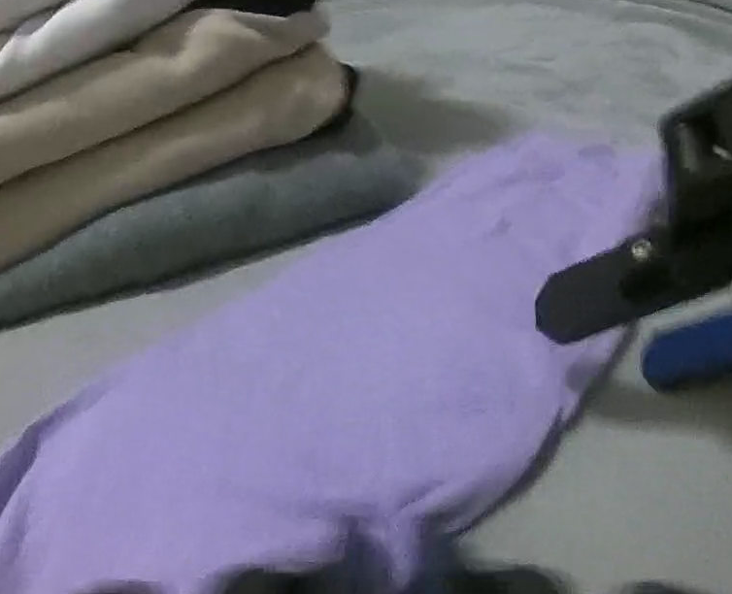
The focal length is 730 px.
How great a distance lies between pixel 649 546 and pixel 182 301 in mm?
171

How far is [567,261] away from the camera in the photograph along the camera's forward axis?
23.0 cm

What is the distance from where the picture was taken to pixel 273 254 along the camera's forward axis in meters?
0.262

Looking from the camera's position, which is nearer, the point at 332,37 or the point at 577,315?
the point at 577,315

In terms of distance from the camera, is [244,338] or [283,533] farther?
[244,338]

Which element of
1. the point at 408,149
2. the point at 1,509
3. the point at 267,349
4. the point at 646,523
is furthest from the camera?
the point at 408,149

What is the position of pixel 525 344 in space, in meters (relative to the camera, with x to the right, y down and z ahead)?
(0.044, 0.013, 0.198)

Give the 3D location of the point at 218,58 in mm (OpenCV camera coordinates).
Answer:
(-51, -83, 239)

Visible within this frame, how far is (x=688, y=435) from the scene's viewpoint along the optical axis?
16.3 centimetres

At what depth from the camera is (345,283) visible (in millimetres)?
235

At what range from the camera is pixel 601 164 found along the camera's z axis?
280mm

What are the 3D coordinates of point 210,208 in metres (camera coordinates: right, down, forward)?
(-0.055, -0.032, 0.254)

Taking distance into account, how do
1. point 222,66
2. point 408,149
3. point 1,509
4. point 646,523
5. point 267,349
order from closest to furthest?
point 646,523 → point 1,509 → point 267,349 → point 222,66 → point 408,149

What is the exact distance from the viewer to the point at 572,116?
32.4 centimetres

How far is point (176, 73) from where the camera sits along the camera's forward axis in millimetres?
238

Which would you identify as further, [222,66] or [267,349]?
[222,66]

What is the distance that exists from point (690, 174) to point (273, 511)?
0.375 ft

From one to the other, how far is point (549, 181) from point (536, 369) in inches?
4.26

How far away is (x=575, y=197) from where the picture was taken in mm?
262

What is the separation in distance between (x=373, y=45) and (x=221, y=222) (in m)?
0.246

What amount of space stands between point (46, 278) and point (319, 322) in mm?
107

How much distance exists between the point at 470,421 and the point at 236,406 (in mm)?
63

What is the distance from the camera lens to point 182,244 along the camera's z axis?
254 millimetres
